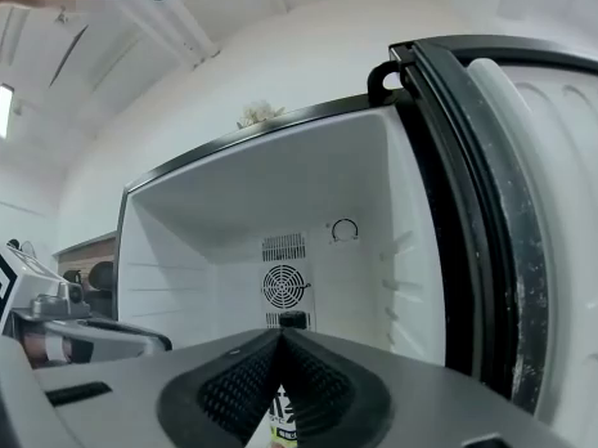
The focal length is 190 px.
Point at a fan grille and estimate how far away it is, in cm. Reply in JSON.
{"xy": [284, 286], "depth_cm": 36.2}
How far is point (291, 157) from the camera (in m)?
0.20
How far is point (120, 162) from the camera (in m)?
1.35
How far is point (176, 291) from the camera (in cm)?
32.4
